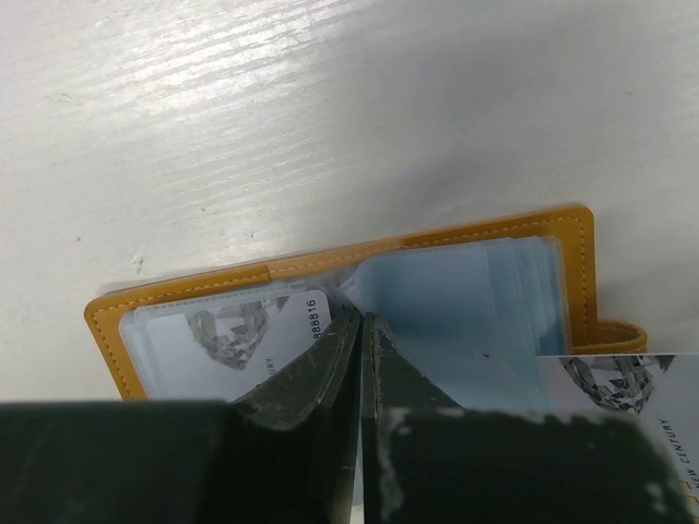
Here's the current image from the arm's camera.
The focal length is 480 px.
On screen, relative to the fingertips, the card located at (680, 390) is lower.
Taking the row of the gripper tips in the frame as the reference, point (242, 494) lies below it.
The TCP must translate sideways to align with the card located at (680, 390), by 76 millimetres right.
